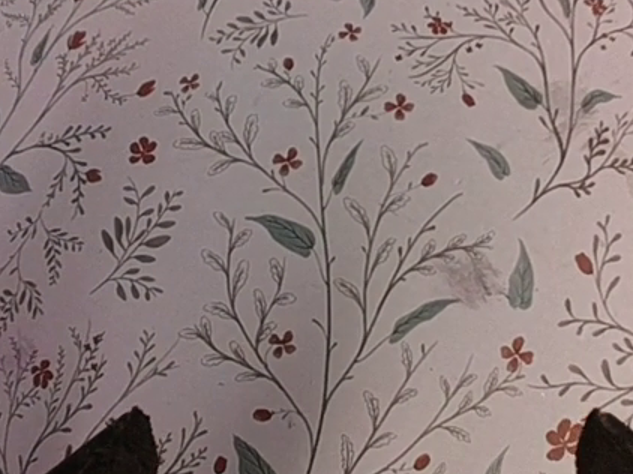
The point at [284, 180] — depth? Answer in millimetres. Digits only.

244

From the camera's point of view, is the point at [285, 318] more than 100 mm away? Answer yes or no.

yes

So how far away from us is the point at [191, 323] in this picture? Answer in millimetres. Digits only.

231

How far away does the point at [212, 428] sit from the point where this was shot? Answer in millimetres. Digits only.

217

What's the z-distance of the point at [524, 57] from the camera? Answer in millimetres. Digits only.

248

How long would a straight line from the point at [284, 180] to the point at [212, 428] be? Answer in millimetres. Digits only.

120

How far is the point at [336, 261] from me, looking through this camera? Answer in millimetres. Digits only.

231

